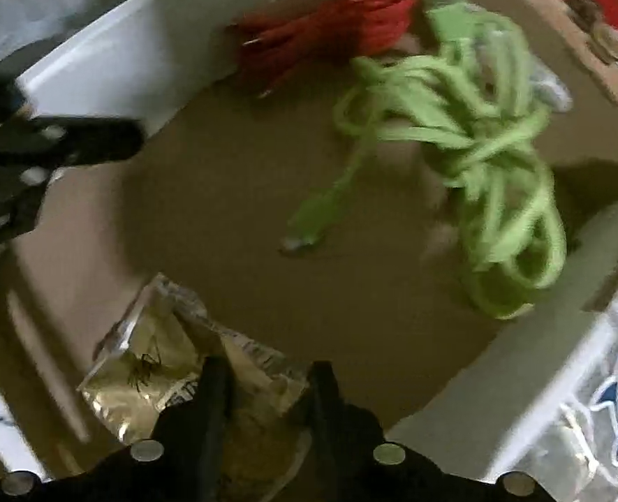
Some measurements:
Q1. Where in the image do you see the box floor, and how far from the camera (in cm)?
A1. x=243, y=186, 17cm

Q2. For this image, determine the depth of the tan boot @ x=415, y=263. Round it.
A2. no tan boot visible

